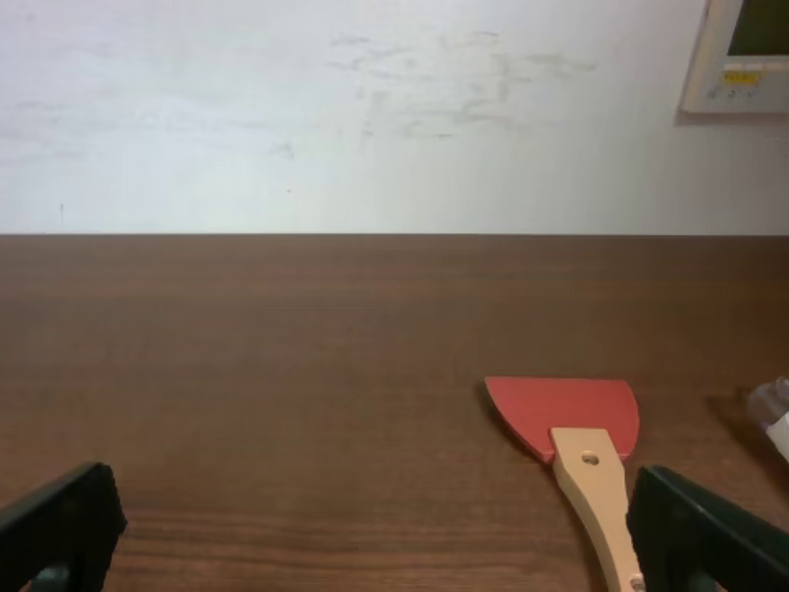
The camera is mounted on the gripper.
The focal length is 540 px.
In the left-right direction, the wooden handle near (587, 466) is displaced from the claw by 12.2 cm to the right.
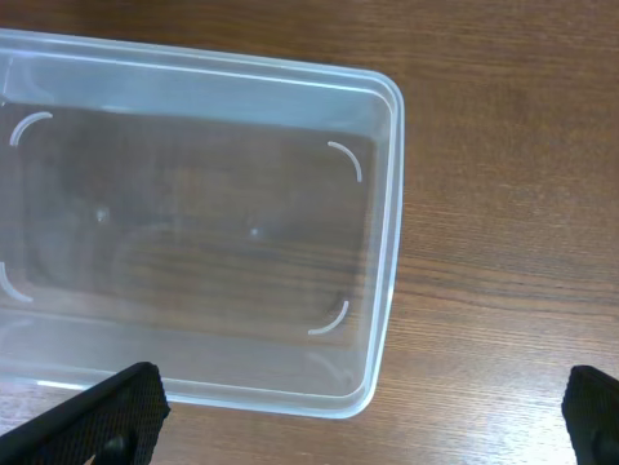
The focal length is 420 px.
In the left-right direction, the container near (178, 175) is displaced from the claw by 14.4 cm to the left.
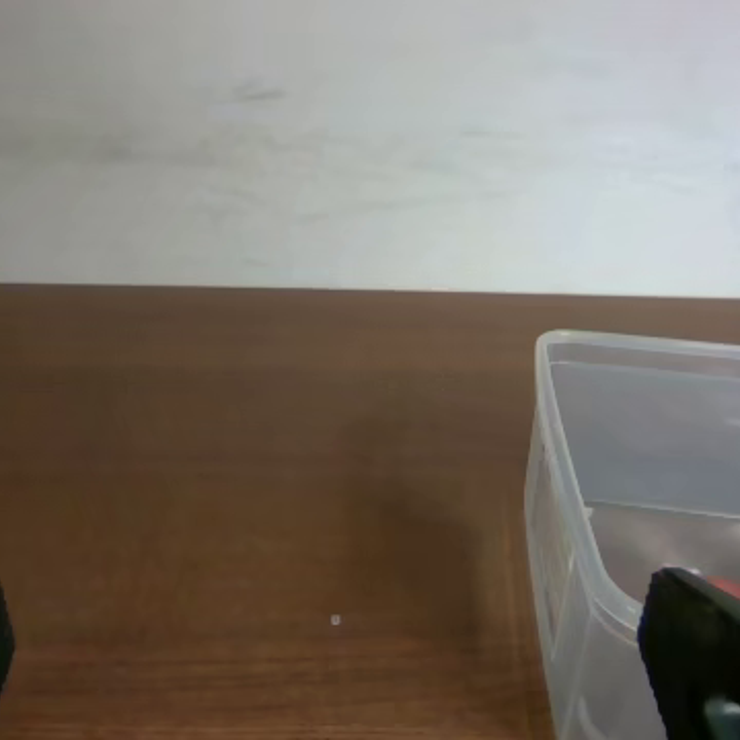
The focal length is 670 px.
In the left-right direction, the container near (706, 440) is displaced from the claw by 19.5 cm to the right.
